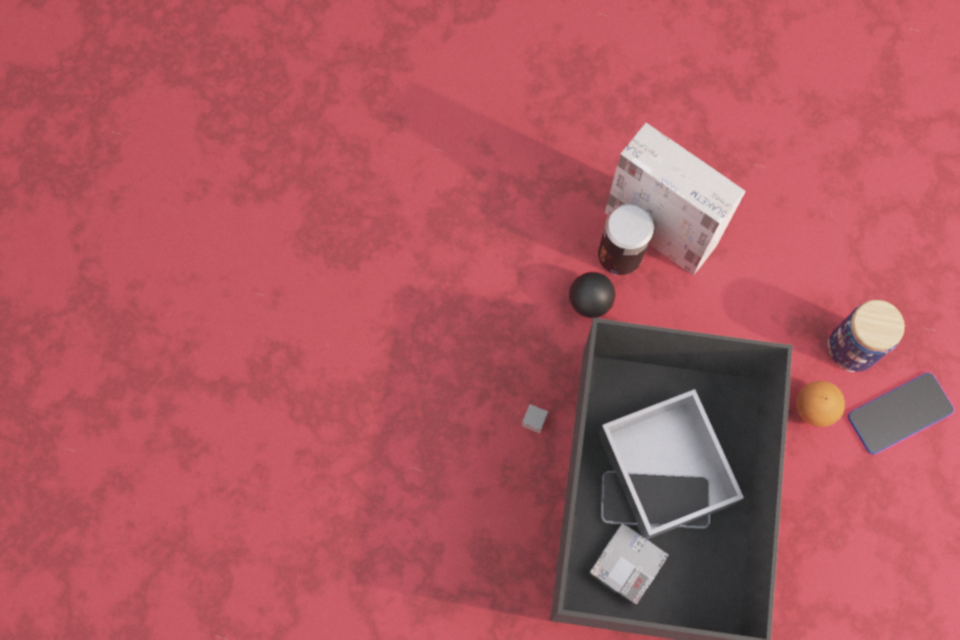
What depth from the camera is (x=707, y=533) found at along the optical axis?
5.648 ft

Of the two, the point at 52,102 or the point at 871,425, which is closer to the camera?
the point at 871,425

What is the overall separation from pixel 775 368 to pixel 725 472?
0.155m

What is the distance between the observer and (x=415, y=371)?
178.9 centimetres

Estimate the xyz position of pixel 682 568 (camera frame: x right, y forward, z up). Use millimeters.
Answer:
(275, 1708, -338)

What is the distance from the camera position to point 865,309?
168.8 cm

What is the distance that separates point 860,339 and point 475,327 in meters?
0.531

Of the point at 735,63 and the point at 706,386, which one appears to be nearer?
the point at 706,386

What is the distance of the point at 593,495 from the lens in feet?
5.696

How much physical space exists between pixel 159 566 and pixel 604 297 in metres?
0.714

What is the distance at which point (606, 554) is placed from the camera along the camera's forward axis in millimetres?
1687

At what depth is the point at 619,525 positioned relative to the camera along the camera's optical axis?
1725 mm

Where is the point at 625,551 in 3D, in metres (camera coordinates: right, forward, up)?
(0.196, 1.689, -0.311)

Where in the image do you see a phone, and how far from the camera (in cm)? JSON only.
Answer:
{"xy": [900, 413], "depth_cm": 176.5}

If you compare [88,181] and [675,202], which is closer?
[675,202]

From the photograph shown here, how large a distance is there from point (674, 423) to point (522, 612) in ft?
1.105

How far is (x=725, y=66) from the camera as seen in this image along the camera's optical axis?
75.90 inches

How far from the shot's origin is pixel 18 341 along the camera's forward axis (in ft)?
5.909

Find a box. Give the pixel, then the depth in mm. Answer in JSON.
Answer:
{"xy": [674, 196], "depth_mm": 1653}
